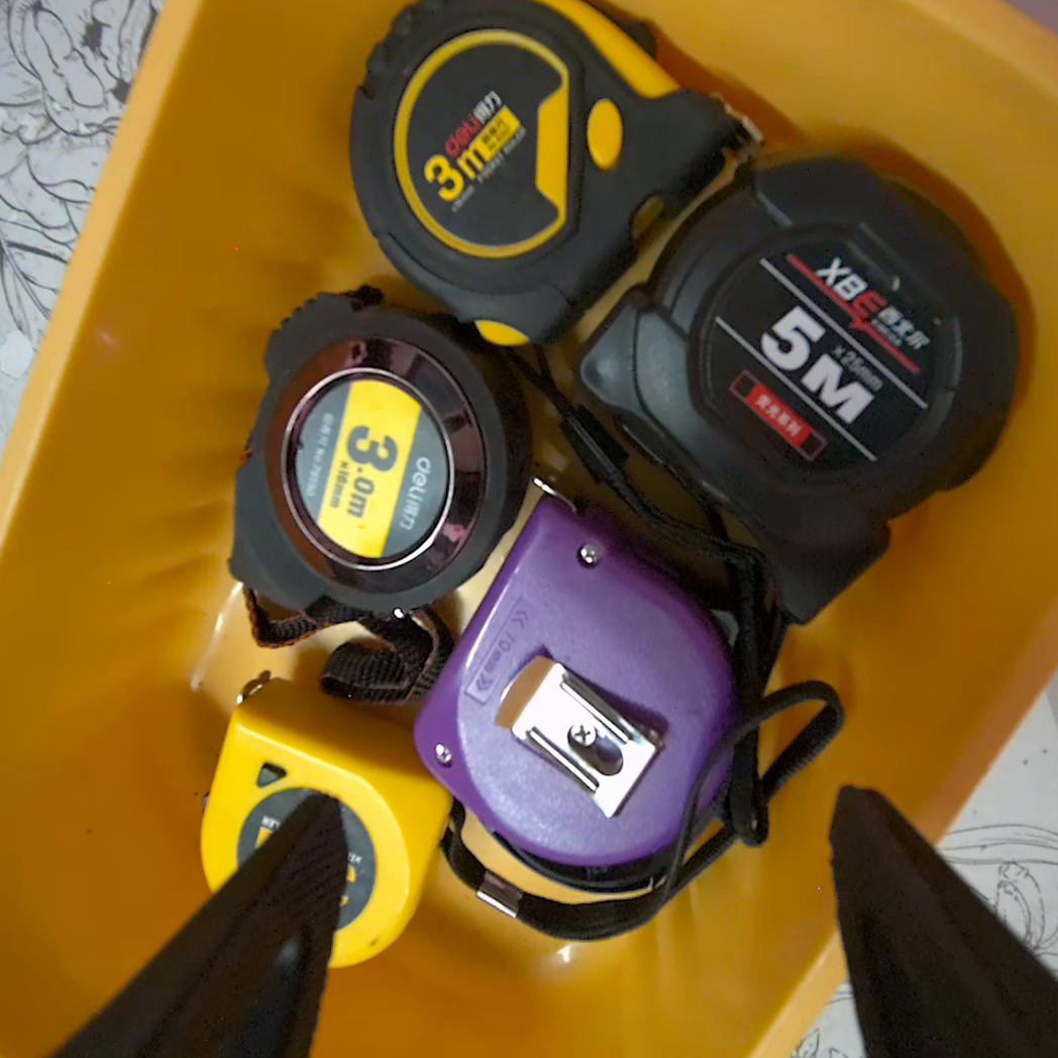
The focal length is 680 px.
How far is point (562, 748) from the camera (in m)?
0.143
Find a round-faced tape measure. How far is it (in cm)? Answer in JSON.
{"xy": [371, 472], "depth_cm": 13.7}
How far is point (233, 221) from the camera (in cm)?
13.3
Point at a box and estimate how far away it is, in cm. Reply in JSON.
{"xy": [78, 587], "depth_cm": 14.4}
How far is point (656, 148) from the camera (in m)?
0.125
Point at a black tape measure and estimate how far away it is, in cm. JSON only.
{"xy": [822, 355], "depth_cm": 12.1}
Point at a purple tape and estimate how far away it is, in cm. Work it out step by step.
Location: (570, 693)
Edge pixels: (510, 842), (660, 571)
Size in pixels = √((660 - 510)² + (842 - 571)²) = 310 px
True size ≈ 6.4 cm
Depth = focal length × true size / size in pixels = 680 × 6.4 / 310 = 14.0 cm
